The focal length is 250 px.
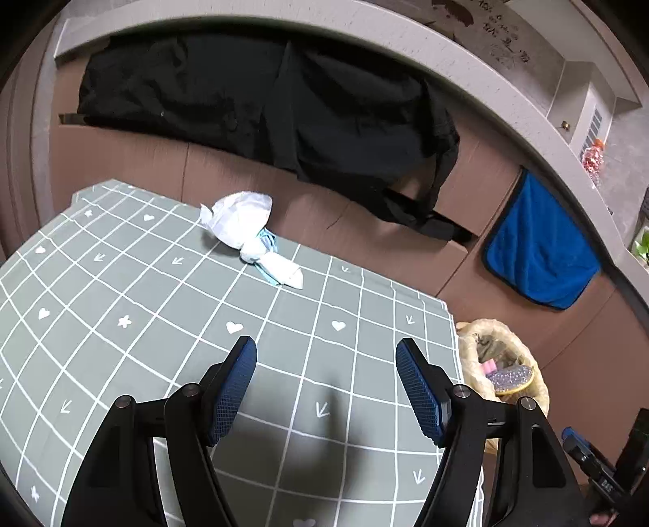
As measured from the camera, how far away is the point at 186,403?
6.4 cm

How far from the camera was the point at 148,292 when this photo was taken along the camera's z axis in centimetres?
19.9

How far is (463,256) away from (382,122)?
22.9 cm

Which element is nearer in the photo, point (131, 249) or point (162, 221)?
point (131, 249)

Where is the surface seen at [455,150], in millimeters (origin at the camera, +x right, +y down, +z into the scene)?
(151, -142, 235)

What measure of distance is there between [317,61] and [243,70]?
3.42 inches

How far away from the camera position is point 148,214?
0.916 ft

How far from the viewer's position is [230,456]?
12.8 cm

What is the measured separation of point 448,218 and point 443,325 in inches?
5.98

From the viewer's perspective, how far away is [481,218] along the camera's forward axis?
0.302 meters

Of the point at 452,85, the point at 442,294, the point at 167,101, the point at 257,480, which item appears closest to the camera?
the point at 257,480

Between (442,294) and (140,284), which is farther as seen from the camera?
(442,294)

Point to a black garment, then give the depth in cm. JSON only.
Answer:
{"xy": [284, 110], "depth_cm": 22.4}

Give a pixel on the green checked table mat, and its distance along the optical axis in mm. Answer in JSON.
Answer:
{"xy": [162, 324], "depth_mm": 184}

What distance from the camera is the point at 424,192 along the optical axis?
0.291 m

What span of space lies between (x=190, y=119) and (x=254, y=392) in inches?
12.82

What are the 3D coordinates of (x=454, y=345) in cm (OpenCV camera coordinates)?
(18.1, 10.0, 30.4)

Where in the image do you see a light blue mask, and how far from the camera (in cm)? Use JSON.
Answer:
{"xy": [248, 237], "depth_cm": 27.4}

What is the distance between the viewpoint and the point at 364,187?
0.272 meters

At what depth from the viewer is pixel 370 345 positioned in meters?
0.259
